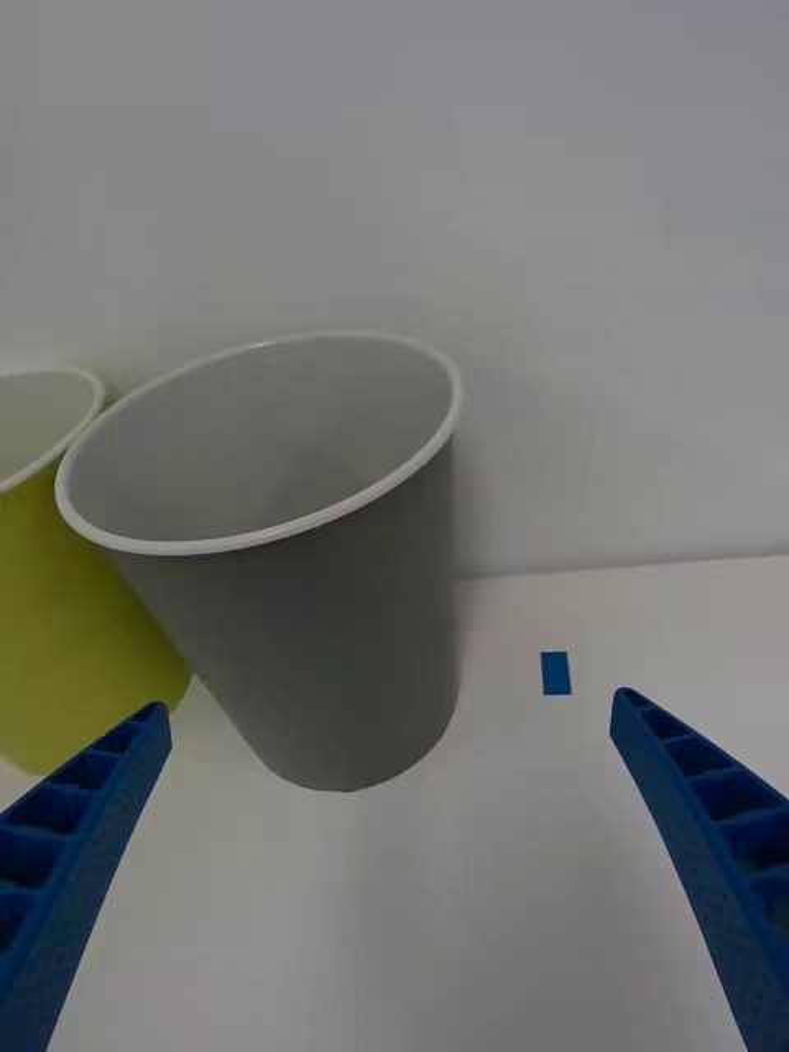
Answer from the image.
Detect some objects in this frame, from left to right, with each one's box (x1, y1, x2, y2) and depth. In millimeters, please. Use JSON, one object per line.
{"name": "yellow-green cup", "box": [0, 368, 189, 774], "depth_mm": 400}
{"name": "gray cup", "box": [56, 332, 462, 791], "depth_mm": 461}

